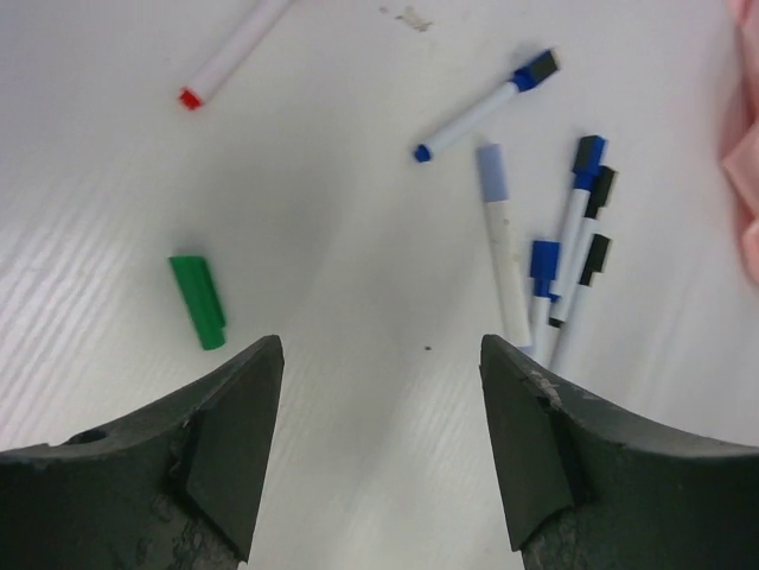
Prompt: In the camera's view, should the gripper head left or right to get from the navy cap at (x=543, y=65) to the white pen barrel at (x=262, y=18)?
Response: left

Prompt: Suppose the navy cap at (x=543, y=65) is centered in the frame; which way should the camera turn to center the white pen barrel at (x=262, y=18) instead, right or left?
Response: left

